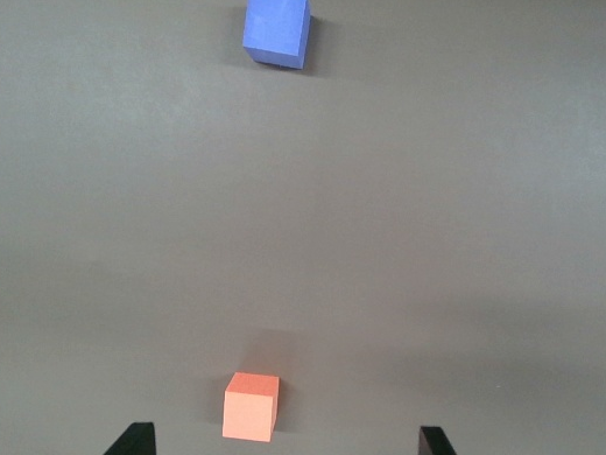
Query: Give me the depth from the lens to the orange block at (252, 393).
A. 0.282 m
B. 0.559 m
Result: B
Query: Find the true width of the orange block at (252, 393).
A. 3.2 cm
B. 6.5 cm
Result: B
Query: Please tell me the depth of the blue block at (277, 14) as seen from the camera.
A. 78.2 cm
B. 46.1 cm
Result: B
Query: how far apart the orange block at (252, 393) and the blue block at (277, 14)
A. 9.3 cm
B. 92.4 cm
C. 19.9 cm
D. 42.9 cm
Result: D
